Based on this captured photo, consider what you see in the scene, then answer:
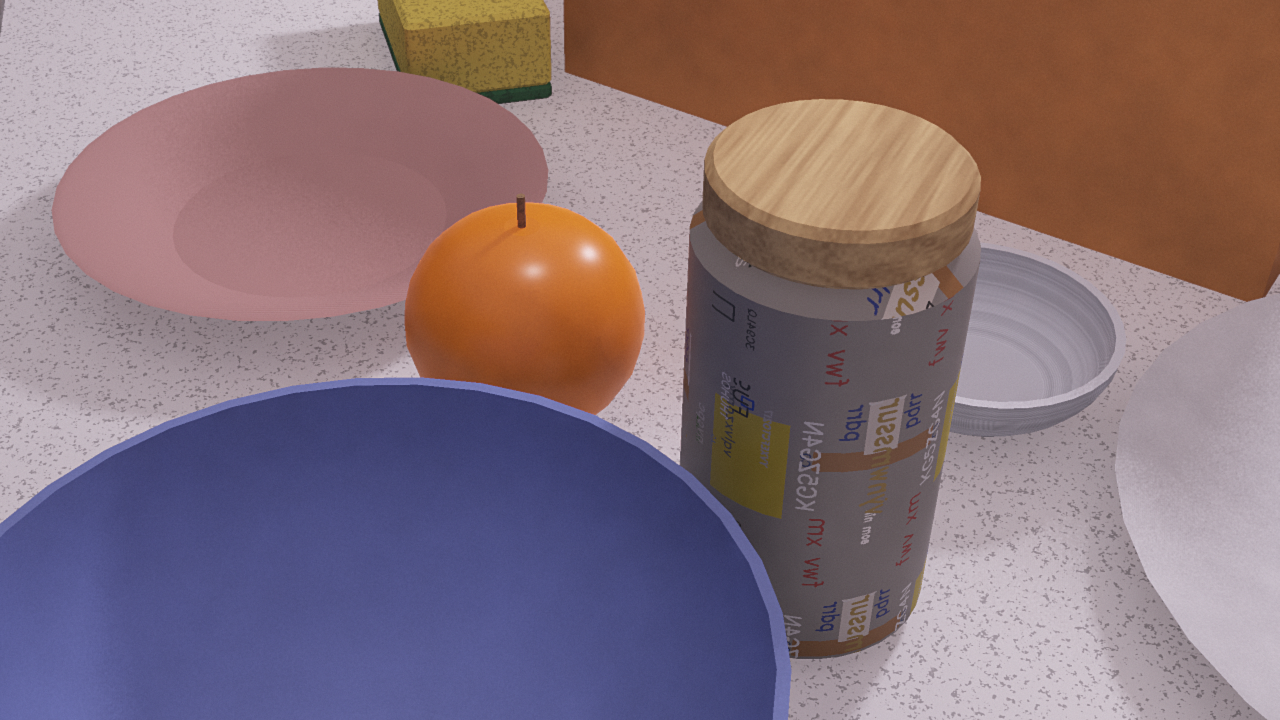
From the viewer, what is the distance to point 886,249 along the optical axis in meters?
0.322

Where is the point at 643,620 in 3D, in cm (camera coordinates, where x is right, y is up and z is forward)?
(0.1, -6.3, 37.1)

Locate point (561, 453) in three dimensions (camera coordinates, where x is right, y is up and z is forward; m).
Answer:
(-0.020, -0.023, 0.383)

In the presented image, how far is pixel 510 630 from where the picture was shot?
0.389 meters

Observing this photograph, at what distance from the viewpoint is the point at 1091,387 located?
45.1 cm

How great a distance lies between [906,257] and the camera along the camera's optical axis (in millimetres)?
325

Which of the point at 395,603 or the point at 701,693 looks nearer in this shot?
the point at 701,693

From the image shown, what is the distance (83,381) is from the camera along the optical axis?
0.490 meters

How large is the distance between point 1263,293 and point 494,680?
30.8 cm

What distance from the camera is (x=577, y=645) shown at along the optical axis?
0.381 meters

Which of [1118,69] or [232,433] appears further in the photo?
[1118,69]

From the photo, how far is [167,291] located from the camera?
0.504 meters

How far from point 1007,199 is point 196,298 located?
0.959 feet

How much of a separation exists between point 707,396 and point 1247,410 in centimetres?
20.2

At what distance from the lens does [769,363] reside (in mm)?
341

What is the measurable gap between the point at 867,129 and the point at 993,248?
0.168m

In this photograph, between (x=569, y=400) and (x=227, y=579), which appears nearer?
(x=227, y=579)

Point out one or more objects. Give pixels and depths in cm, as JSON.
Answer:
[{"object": "jar", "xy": [830, 352], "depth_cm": 33.5}, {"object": "sponge", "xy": [473, 44], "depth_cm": 62.1}]
